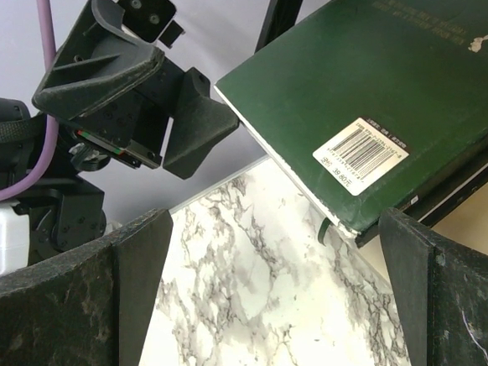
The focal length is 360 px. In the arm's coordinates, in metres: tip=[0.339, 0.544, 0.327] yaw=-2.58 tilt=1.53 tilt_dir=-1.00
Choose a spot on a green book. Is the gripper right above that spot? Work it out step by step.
Green book: at (374, 97)
Where the gripper would land: (372, 352)
Offset right in the image ≈ 0.050 m
Offset up in the image ≈ 0.068 m
Image right, in the arm's axes = (cos(yaw), sin(yaw)) = (cos(-2.58), sin(-2.58)) = (-0.846, -0.533)
Image up, in the arm's axes = (-sin(yaw), cos(yaw)) = (0.533, -0.846)
Move = offset right * image right + offset up * image up = 0.050 * (-0.846, -0.533) + 0.068 * (0.533, -0.846) = (-0.006, -0.084) m
New position = tip + move = (0.339, 0.544) + (-0.006, -0.084) = (0.333, 0.460) m
Length of the move = sqrt((-0.006)^2 + (-0.084)^2) = 0.084 m
Lined up (within 0.02 m)? 0.084 >= 0.02, so no
